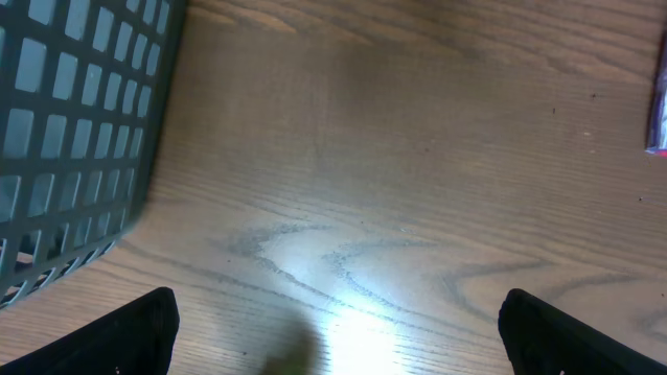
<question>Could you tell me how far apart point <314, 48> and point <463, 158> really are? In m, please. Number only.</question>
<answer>0.180</answer>
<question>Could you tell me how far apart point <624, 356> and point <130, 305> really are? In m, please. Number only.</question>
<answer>0.103</answer>
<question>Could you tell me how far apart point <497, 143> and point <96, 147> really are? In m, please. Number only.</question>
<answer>0.338</answer>
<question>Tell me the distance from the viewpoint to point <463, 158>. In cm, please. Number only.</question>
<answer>32.7</answer>
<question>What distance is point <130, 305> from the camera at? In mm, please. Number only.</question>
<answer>81</answer>
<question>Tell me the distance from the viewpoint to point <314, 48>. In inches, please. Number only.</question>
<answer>13.0</answer>
